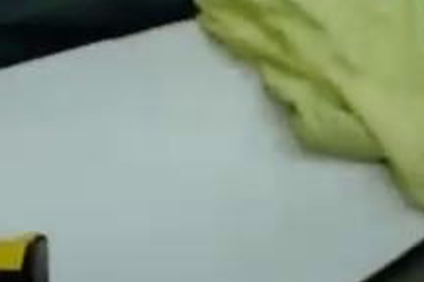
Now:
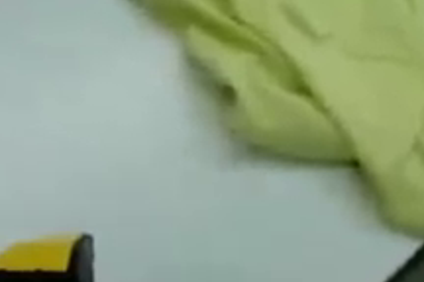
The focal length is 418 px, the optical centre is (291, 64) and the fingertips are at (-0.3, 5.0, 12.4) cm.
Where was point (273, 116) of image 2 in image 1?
[325, 127]
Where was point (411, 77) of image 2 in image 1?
out of view
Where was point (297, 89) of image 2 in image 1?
[342, 107]
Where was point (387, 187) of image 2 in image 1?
[409, 180]
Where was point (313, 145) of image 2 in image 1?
[354, 148]
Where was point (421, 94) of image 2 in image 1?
out of view
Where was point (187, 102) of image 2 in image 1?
[263, 116]
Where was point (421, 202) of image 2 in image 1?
out of view
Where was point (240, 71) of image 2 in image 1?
[301, 94]
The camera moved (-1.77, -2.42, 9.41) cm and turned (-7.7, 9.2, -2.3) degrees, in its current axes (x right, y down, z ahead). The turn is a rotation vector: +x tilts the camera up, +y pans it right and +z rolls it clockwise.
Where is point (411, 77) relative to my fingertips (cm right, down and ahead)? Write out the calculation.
Match in image 1: out of view, so can't triangulate
Depth ≈ 28.9 cm
Right of the camera ≈ 8.5 cm
Down from the camera ≈ 0.9 cm
From the fingertips = (right, down, depth) - fingertips = (8.5, 0.9, 28.9) - (-0.3, 5.0, 12.4) = (8.8, -4.1, 16.5) cm
Between the fingers? no
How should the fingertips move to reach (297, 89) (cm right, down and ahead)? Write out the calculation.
Match in image 1: (342, 107)
Lens distortion: small
Corrected for the turn = (342, 107) rotated by (7.7, -9.2, 2.3) degrees = (274, 51)
Shift in y = 51 - 89 = -38 px
Pixels from centre = 51 - 64 = -13 px
Depth = (focal length * move down - pixels from centre * move ahead) / shift = (418 * (-2.42) - (-13) * 9.41) / (-38) = (-1011.56 - (-122.33)) / (-38) = -889.23 / (-38) = 23.4 cm
Right of the camera = (x - centre x) * depth / focal length = (297 - 291) * 23.4 / 418 = 0.3 cm
Down from the camera = (y - centre y) * depth / focal length = (89 - 64) * 23.4 / 418 = 1.4 cm
From the fingertips = (right, down, depth) - fingertips = (0.3, 1.4, 23.4) - (-0.3, 5.0, 12.4) = (0.6, -3.6, 11.0) cm
Between the fingers? no
